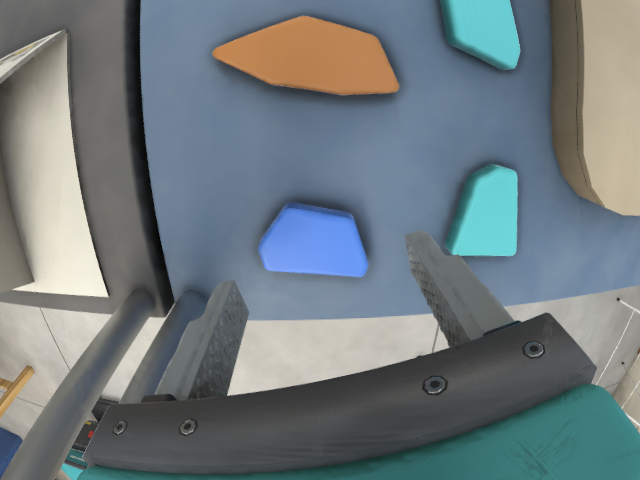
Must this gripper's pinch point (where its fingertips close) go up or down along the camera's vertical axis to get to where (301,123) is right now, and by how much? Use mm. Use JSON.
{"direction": "up", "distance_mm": 81}

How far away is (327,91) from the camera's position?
157 mm

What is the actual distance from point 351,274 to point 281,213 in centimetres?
5.5

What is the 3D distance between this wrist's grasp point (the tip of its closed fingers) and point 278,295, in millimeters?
74

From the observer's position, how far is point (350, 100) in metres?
0.170

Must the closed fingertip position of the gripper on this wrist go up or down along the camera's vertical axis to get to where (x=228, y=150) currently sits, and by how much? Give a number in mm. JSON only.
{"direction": "up", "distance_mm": 68}

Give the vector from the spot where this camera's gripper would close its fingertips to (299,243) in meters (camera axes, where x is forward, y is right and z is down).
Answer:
(0.035, -0.013, -0.015)

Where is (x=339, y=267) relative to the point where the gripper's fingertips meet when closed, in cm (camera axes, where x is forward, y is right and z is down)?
(4.2, 1.0, -0.1)

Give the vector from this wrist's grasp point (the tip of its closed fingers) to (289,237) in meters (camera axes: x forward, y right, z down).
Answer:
(0.034, -0.018, -0.018)

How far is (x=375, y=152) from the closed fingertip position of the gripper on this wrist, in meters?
0.079

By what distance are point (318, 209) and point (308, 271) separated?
3.7 cm

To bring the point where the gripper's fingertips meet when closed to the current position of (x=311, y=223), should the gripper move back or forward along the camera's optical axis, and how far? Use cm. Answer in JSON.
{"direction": "forward", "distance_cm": 3.1}

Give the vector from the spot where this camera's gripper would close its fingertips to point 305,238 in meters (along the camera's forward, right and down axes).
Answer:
(0.034, -0.009, -0.017)

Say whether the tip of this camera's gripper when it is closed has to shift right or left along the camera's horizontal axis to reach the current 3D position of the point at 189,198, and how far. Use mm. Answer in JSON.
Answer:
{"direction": "left", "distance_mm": 80}

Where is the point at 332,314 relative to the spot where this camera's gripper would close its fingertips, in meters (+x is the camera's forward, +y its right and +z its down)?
(0.072, 0.007, 0.034)

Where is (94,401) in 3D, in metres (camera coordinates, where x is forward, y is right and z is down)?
(0.131, -0.118, 0.084)

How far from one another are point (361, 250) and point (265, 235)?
0.183ft

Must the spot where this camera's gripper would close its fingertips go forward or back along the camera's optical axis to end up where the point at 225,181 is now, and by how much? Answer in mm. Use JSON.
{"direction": "forward", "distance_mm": 34}

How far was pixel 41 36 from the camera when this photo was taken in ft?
0.455

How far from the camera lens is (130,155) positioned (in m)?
0.177
